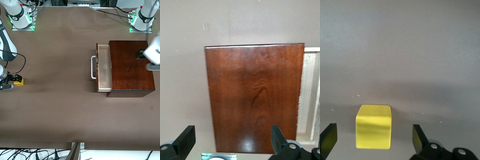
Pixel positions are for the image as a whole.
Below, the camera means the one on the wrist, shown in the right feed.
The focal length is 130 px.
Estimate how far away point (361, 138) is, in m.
0.18
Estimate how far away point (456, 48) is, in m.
0.21
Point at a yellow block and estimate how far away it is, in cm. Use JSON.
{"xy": [373, 126], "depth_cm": 17.7}
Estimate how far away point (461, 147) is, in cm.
23.8
